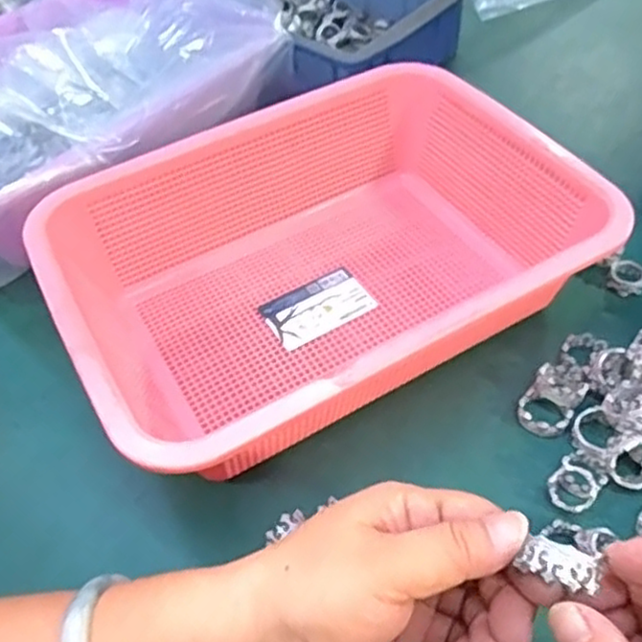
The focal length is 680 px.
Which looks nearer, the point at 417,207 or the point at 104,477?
the point at 104,477

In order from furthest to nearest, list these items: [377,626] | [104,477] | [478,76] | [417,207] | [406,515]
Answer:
[478,76] → [417,207] → [104,477] → [406,515] → [377,626]

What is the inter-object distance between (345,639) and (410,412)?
0.581ft

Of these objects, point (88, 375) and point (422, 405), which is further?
point (422, 405)

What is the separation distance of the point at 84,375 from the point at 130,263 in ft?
0.495

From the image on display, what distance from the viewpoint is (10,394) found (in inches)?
16.59

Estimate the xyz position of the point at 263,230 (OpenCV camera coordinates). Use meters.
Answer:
(-0.041, -0.065, 0.491)

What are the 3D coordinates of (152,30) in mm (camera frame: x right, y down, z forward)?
(-131, -227, 532)

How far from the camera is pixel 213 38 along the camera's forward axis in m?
0.503

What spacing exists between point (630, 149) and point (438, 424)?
0.301 meters

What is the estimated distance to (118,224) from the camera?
43.7 cm

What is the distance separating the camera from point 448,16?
1.935 feet

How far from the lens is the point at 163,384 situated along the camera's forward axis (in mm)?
398

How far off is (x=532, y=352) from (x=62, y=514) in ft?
0.939

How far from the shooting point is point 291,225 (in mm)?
495

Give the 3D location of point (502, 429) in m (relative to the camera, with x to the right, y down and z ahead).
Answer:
(0.102, 0.061, 0.382)

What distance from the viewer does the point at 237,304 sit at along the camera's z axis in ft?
1.485

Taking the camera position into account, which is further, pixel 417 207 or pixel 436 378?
pixel 417 207

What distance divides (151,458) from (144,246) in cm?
19.9

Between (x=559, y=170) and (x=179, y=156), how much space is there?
0.777 ft

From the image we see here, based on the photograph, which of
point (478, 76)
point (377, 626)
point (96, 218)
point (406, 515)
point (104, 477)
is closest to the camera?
point (377, 626)

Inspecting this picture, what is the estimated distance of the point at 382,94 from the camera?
0.485m

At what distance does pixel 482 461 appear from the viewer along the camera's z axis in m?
0.374
